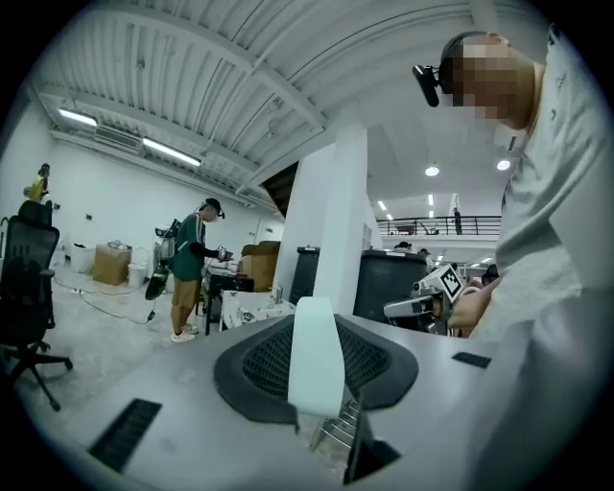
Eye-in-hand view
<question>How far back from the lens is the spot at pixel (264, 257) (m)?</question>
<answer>1.79 m</answer>
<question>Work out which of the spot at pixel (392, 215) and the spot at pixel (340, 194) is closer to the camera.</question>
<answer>the spot at pixel (340, 194)</answer>
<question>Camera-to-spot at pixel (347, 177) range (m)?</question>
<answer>1.02 m</answer>
